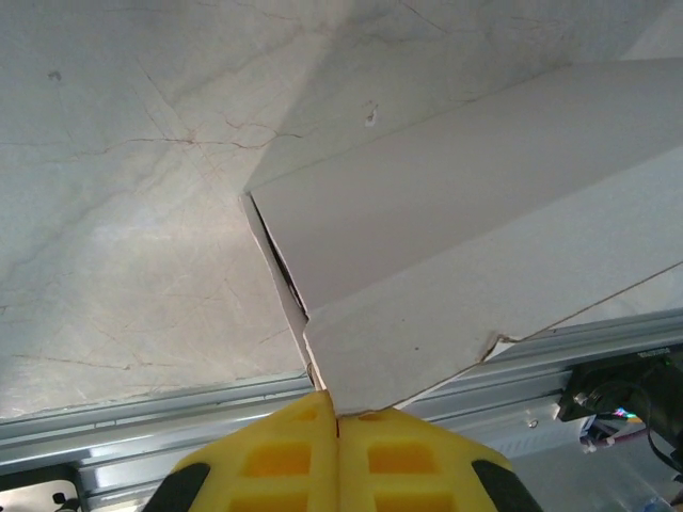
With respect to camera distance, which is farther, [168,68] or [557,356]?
[557,356]

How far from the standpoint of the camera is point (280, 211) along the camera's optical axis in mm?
167

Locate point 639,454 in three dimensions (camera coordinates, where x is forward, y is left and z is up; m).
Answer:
(0.548, -0.402, -0.261)

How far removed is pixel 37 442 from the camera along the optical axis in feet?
0.78

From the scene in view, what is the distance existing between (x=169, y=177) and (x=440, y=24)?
5.84 inches

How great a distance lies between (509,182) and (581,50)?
0.17 meters

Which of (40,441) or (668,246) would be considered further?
(40,441)

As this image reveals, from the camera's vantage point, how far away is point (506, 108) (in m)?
0.20

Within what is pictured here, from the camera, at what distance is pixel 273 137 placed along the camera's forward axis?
0.20m

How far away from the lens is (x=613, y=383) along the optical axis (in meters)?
0.41

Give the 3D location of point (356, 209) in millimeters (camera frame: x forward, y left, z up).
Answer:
(145, -7, 16)

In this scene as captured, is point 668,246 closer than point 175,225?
Yes

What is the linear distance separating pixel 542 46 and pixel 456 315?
0.20 meters

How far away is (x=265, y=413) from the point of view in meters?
0.29

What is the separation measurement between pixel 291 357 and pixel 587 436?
1.290 ft

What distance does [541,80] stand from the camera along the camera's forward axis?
222mm

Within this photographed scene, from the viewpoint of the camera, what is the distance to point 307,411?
0.265 ft

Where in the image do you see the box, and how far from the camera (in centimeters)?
(459,236), 10.8 centimeters
